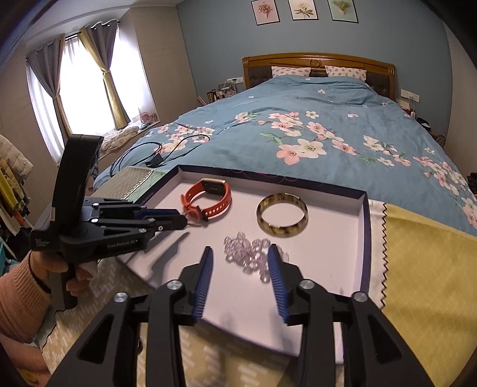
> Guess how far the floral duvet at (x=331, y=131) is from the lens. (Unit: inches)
23.8
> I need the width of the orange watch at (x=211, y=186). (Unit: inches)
2.5
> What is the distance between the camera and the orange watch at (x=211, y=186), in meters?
0.262
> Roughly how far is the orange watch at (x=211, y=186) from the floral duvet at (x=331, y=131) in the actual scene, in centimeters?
58.7
